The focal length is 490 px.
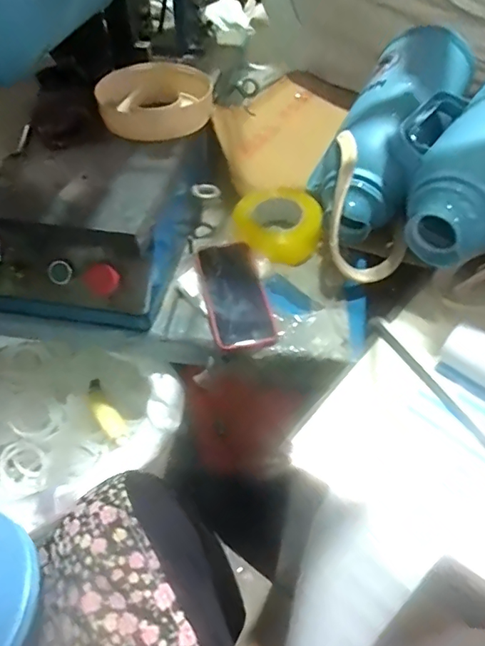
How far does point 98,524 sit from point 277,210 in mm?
484

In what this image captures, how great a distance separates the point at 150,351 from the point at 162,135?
0.295 meters

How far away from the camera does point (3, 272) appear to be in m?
0.624

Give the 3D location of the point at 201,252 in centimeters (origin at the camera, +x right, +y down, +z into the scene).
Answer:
(-5.8, -10.0, 69.4)

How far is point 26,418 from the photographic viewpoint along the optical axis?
0.736 m

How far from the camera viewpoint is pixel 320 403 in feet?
1.804

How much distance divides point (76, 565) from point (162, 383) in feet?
0.946

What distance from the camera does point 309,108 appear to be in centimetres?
101.3

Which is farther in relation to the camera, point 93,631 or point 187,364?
point 187,364

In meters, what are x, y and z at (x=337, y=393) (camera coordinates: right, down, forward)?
(0.106, 0.079, 0.554)

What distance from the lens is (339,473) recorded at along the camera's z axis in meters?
0.493

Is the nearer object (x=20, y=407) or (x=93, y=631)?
(x=93, y=631)

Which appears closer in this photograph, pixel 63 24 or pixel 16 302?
pixel 63 24

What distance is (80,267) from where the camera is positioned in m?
0.624

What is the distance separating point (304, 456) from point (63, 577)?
0.811 feet

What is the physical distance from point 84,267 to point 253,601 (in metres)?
0.624

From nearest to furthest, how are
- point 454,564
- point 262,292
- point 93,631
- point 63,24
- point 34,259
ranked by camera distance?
point 93,631 < point 454,564 < point 63,24 < point 34,259 < point 262,292

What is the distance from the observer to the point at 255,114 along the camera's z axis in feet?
3.298

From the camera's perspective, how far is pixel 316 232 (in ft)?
2.369

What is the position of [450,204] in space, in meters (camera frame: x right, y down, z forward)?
(0.249, -0.141, 0.592)

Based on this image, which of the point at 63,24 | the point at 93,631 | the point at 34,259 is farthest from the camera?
the point at 34,259

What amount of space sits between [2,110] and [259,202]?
367mm

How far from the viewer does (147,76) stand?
696 mm
